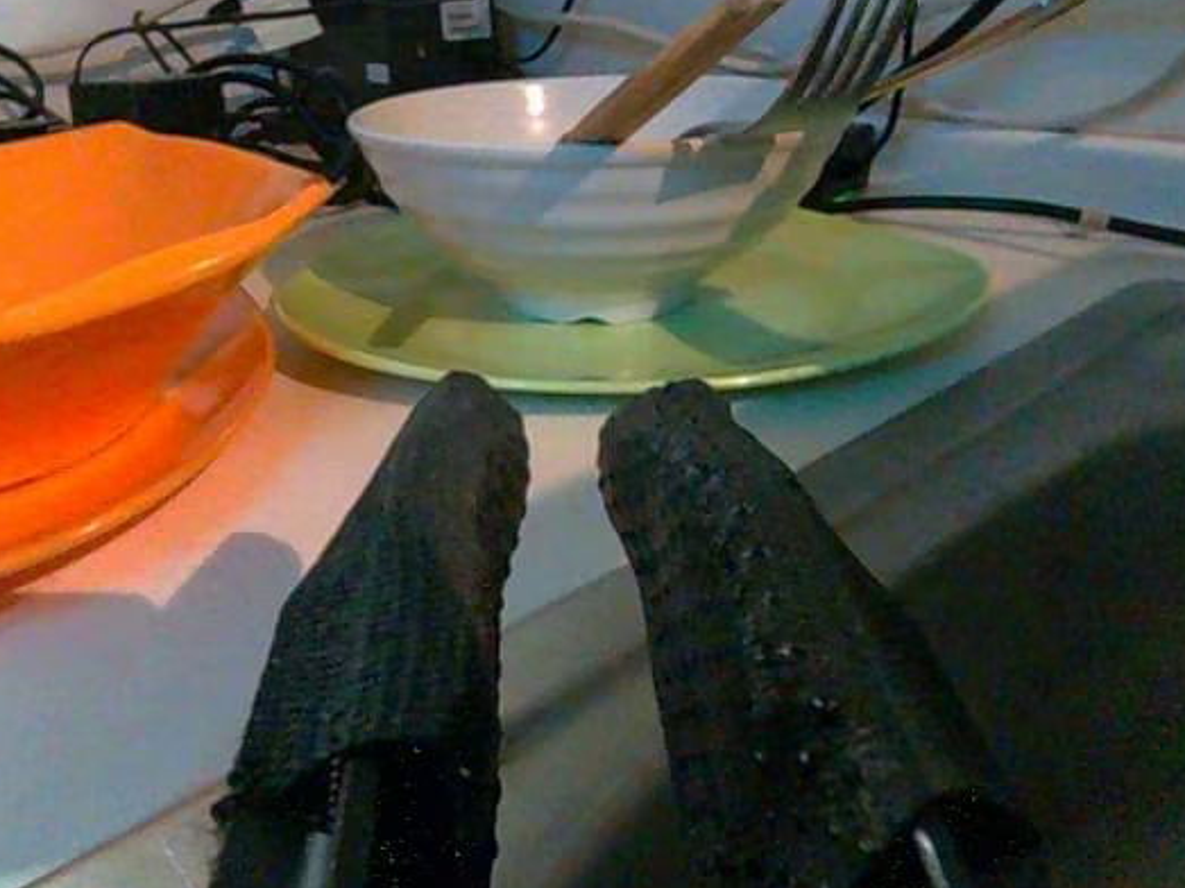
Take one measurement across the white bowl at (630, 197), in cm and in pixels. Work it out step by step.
Real size: about 11.7 cm
Endpoints: (401, 208), (802, 189)
Apparent size = sqrt((802 - 401)^2 + (208 - 189)^2) = 401 px
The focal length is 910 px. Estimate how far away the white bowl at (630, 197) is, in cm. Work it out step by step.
Distance = focal length * real size / apparent size = 910 * 11.7 / 401 = 26.6 cm
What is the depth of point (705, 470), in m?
0.08
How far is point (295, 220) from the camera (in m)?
0.19
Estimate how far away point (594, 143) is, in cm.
22.7
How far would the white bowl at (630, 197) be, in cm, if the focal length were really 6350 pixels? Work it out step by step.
Distance = focal length * real size / apparent size = 6350 * 11.7 / 401 = 185.3 cm
